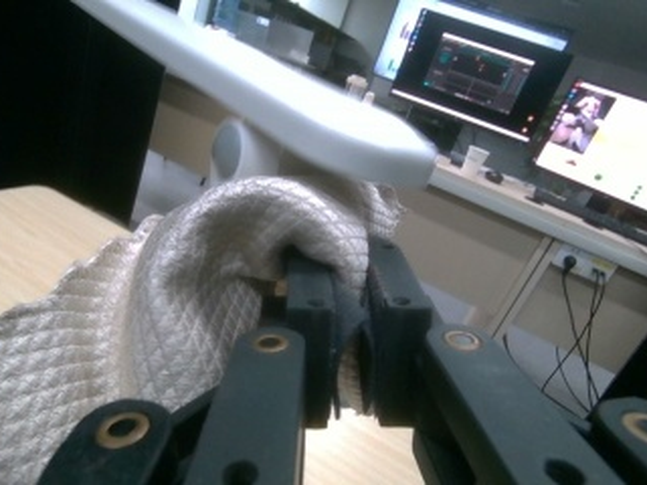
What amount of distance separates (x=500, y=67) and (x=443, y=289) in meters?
0.918

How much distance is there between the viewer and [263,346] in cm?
6.9

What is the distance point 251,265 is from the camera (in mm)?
101

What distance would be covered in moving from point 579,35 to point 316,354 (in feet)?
17.424

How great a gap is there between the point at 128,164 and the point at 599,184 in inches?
68.56

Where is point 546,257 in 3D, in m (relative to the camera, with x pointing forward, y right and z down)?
(1.530, 0.756, 0.052)

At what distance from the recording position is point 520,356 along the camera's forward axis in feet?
7.034

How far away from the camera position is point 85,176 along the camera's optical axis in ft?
4.312

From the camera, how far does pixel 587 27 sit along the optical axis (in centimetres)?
418.3

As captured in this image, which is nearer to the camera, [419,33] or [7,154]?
[7,154]

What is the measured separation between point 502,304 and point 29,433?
1.718m

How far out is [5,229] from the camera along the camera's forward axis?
1.725ft

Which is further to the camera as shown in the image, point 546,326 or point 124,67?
point 546,326

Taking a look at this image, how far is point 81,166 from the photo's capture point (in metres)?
1.282

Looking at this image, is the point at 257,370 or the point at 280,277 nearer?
the point at 257,370

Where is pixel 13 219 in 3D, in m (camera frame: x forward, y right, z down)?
(0.553, -0.407, -0.031)

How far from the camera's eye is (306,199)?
0.297 feet
